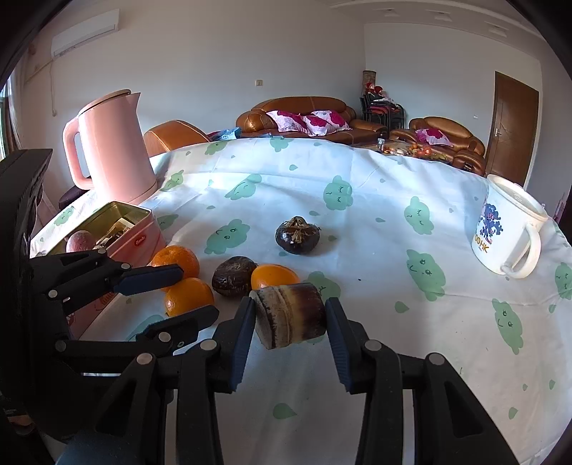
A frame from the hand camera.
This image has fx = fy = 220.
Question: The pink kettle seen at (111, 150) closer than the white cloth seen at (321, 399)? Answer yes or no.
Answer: no

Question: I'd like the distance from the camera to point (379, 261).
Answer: ~20.5 centimeters

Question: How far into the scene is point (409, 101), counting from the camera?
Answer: ~290.5 centimeters

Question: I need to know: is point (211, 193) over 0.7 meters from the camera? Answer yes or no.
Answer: no

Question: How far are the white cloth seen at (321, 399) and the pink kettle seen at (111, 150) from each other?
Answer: ~45.4 centimeters

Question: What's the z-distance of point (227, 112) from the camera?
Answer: ~225.7 centimeters

